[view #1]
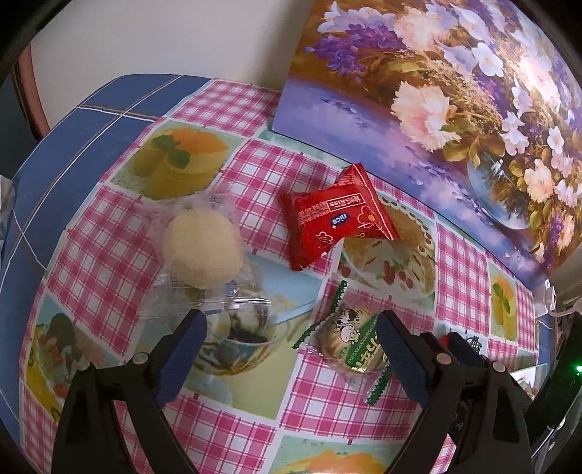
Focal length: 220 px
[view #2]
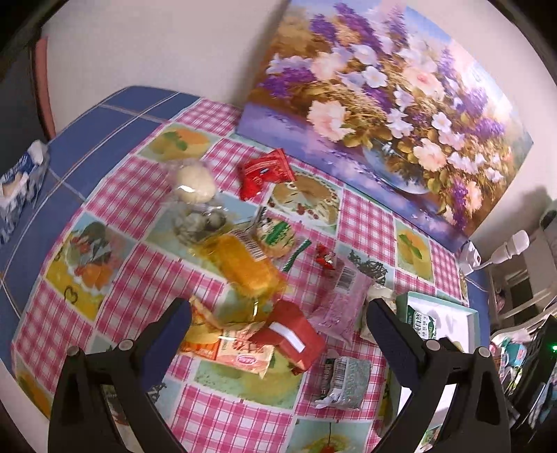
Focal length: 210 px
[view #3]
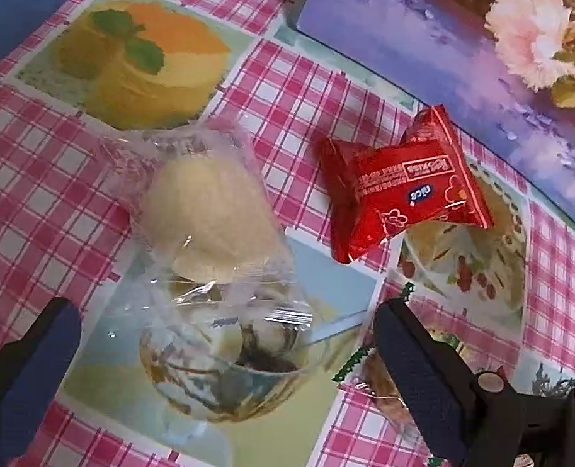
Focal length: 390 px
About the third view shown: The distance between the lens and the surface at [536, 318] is 233 mm.
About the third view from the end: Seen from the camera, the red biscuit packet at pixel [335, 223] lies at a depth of 146 mm.
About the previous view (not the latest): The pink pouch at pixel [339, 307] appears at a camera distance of 224 mm.
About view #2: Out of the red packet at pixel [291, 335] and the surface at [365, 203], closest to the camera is the red packet at pixel [291, 335].
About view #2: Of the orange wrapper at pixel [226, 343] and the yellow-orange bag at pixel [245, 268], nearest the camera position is the orange wrapper.
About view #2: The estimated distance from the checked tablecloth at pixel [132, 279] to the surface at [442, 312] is 507 mm.
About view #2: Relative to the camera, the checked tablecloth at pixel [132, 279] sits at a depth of 202 mm.
